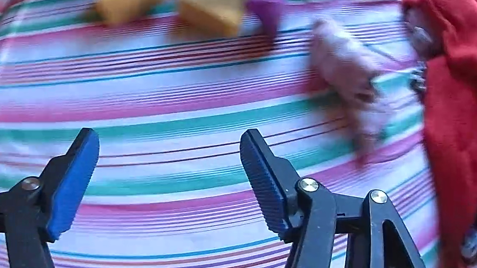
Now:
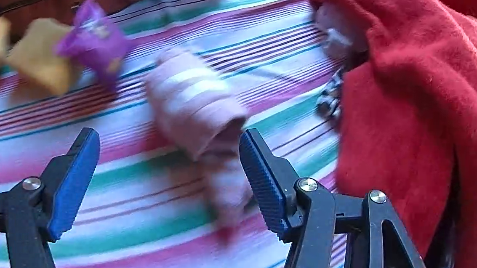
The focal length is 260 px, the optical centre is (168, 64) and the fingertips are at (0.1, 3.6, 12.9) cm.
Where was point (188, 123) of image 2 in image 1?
[350, 68]
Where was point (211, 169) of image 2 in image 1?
[356, 108]
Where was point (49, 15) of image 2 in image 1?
out of view
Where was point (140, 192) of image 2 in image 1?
[303, 124]
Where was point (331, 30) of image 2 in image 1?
[419, 28]
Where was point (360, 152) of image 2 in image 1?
[437, 117]
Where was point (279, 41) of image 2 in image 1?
[382, 30]
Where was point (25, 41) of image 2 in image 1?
out of view
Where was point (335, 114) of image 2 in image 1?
[421, 89]
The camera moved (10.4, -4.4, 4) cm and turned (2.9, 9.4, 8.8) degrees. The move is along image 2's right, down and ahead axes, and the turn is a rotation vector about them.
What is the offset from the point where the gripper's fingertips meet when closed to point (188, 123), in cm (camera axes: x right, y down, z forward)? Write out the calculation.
Match in image 1: (350, 68)
Lens distortion: too large to triangulate
Depth by eye ≈ 15.3 cm
Right of the camera = (x - centre x) * depth / focal length = (188 - 168) * 15.3 / 260 = 1.2 cm
Down from the camera = (y - centre y) * depth / focal length = (123 - 64) * 15.3 / 260 = 3.5 cm
Offset = (right, down, depth) - fingertips = (1.2, 3.5, 15.3) - (0.1, 3.6, 12.9) = (1.1, -0.1, 2.4) cm
Would closing now pinch that exact spot? no
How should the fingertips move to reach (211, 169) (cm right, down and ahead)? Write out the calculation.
Match in image 1: (356, 108)
Lens distortion: too large to triangulate
Depth by eye ≈ 15.6 cm
Right of the camera ≈ 2.8 cm
Down from the camera ≈ 6.8 cm
Offset = (right, down, depth) - fingertips = (2.8, 6.8, 15.6) - (0.1, 3.6, 12.9) = (2.7, 3.2, 2.7) cm
Would closing now pinch that exact spot? no
